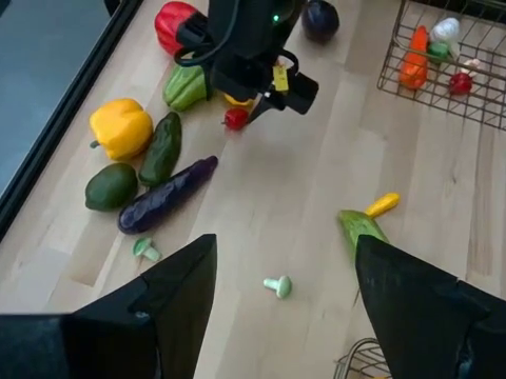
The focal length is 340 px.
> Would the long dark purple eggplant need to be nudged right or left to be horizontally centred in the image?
Right.
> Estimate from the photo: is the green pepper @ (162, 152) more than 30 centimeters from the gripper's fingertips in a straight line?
Yes.
